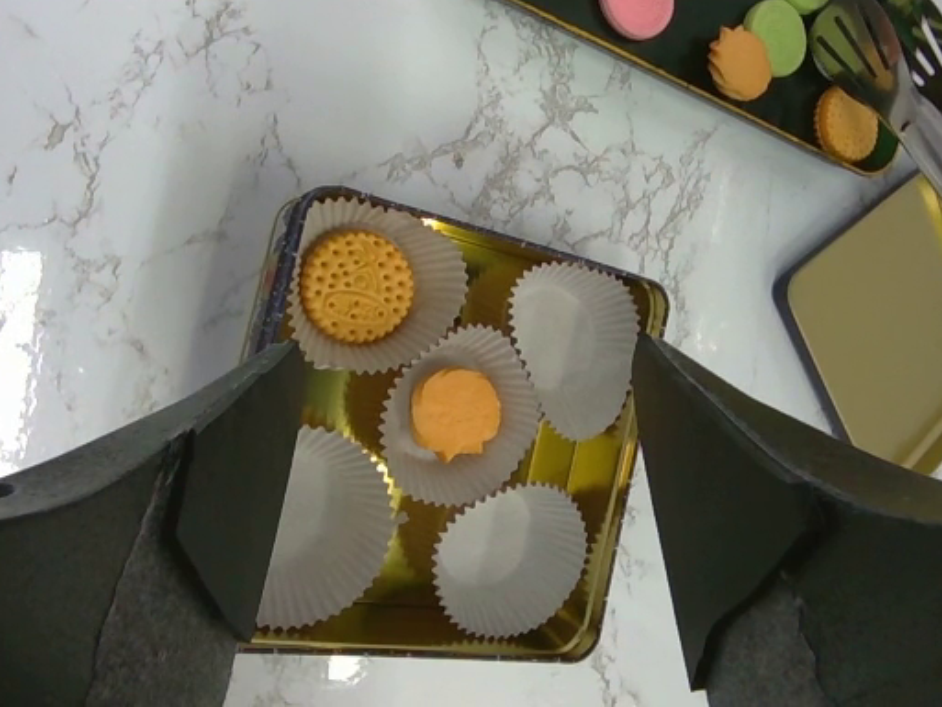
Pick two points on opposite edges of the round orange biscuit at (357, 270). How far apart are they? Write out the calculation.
Actual size ≈ 4.7 cm
Edges: (357, 230), (357, 342)
Size in the image = 342 - 230 = 112 px
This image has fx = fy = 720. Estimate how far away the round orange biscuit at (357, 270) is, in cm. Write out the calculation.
Depth = focal length · actual size / size in the image = 720 · 4.7 / 112 = 30.2 cm
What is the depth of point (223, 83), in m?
0.297
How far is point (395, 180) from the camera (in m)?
0.328
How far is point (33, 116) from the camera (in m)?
0.268
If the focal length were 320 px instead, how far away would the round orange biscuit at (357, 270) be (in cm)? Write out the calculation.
Depth = focal length · actual size / size in the image = 320 · 4.7 / 112 = 13.4 cm
